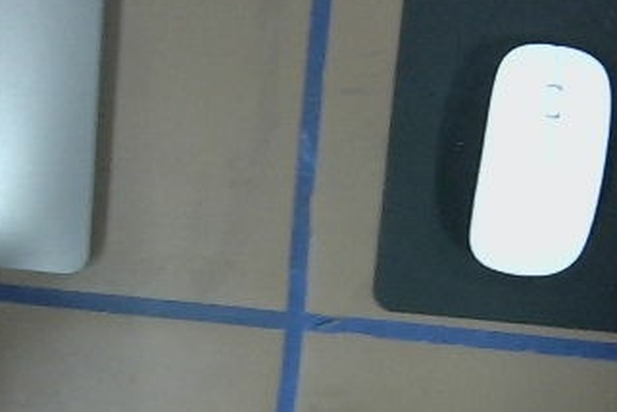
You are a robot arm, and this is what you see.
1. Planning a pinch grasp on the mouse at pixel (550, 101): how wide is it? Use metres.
Around 0.059 metres
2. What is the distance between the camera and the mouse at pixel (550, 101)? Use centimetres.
Around 42.0 centimetres
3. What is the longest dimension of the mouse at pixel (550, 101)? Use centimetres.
Around 11.3 centimetres
